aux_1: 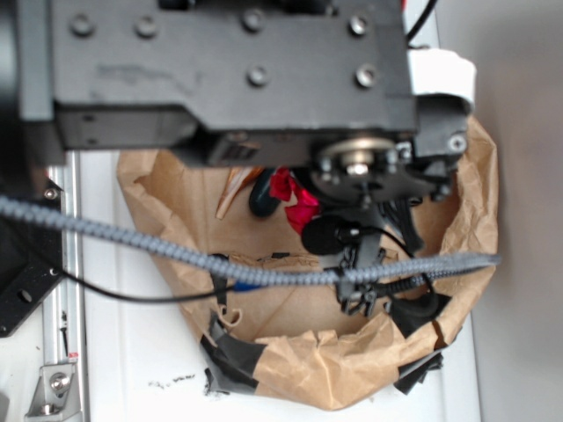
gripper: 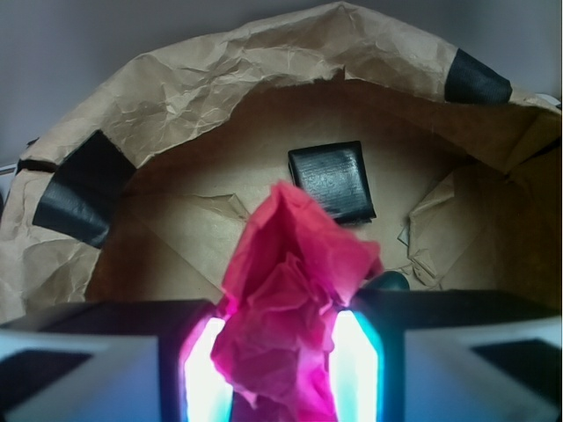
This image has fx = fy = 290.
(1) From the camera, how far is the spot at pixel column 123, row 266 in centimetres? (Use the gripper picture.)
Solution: 19.4cm
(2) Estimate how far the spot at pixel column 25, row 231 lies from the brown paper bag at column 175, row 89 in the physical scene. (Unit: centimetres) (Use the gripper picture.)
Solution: 7.8cm
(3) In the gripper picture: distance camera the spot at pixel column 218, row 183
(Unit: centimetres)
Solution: 19.5cm
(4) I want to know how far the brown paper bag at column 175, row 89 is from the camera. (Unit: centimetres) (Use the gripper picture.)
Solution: 11.6cm
